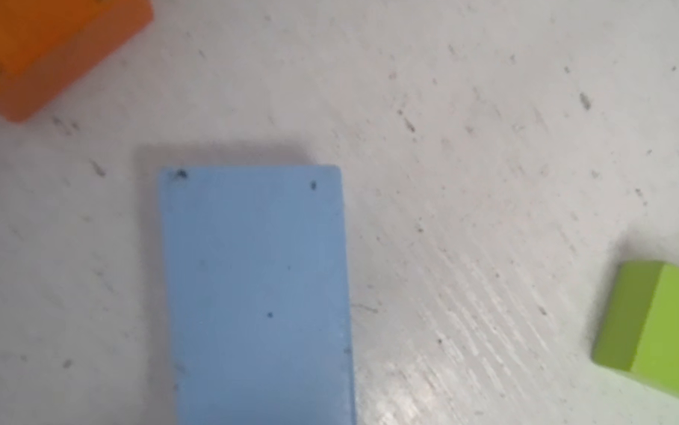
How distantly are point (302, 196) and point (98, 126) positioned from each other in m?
0.034

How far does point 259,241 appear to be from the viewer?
0.080 meters

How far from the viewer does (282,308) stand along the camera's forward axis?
80 millimetres

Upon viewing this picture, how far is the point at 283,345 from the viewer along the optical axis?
80mm

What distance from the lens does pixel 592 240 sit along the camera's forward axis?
10.8 centimetres

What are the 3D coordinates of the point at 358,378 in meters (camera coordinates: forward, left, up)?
(0.093, -0.004, -0.030)

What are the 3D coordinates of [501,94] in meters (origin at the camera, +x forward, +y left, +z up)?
(0.103, -0.034, 0.022)

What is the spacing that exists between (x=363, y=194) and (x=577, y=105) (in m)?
0.052

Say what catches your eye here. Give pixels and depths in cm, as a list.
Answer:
- pale blue block [261,364]: 7.9 cm

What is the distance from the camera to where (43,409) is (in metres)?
0.081

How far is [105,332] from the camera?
0.083 m

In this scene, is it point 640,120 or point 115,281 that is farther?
point 640,120

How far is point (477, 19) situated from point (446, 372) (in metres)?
0.066

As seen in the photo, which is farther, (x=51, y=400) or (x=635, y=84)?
(x=635, y=84)

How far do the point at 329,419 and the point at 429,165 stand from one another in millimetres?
48

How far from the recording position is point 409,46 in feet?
0.321

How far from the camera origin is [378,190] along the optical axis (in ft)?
0.313
